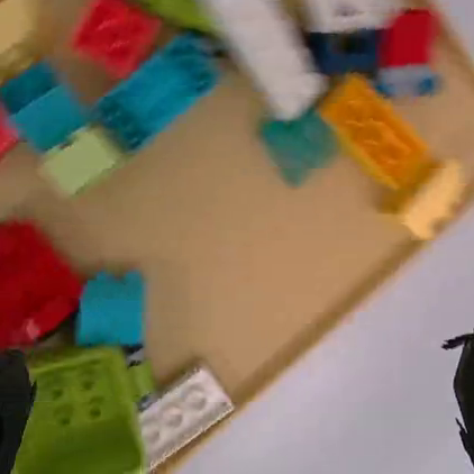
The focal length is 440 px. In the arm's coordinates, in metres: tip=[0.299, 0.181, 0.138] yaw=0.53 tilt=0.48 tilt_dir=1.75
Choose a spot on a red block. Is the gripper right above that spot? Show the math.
Red block: at (8, 291)
Where the gripper would land: (192, 266)
Gap right in the picture: about -0.095 m
Gap up in the picture: about -0.007 m
Picture right, in the arm's axes = (cos(yaw), sin(yaw)) = (cos(0.53), sin(0.53)) = (0.863, 0.506)
Picture up, in the arm's axes = (-sin(yaw), cos(yaw)) = (-0.506, 0.863)
Move = gap right * picture right + gap up * picture up = -0.095 * (0.863, 0.506) + (-0.007) * (-0.506, 0.863) = (-0.078, -0.054) m
Target = tip + move = (0.299, 0.181) + (-0.078, -0.054) = (0.221, 0.127) m
Distance to move = sqrt((-0.078)^2 + (-0.054)^2) = 0.095 m
Lined up (within 0.02 m)? 0.095 >= 0.02, so no
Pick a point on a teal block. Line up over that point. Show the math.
Teal block: at (300, 145)
Where the gripper would land: (192, 266)
Gap right in the picture: about 0.062 m
Gap up in the picture: about 0.070 m
Picture right, in the arm's axes = (cos(yaw), sin(yaw)) = (cos(0.53), sin(0.53)) = (0.863, 0.506)
Picture up, in the arm's axes = (-sin(yaw), cos(yaw)) = (-0.506, 0.863)
Move = gap right * picture right + gap up * picture up = 0.062 * (0.863, 0.506) + 0.070 * (-0.506, 0.863) = (0.018, 0.092) m
Target = tip + move = (0.299, 0.181) + (0.018, 0.092) = (0.317, 0.273) m
Distance to move = sqrt(0.018^2 + 0.092^2) = 0.094 m
Already lined up (within 0.02 m)? 0.094 >= 0.02, so no
